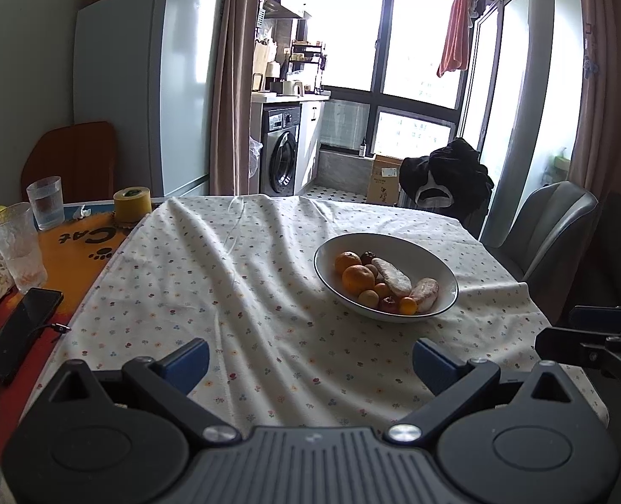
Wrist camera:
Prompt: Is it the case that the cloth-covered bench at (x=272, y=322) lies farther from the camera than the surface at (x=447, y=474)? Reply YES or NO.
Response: YES

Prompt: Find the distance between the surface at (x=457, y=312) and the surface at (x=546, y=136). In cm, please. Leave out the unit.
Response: 128.2

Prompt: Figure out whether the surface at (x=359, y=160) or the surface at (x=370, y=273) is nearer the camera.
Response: surface at (x=370, y=273)

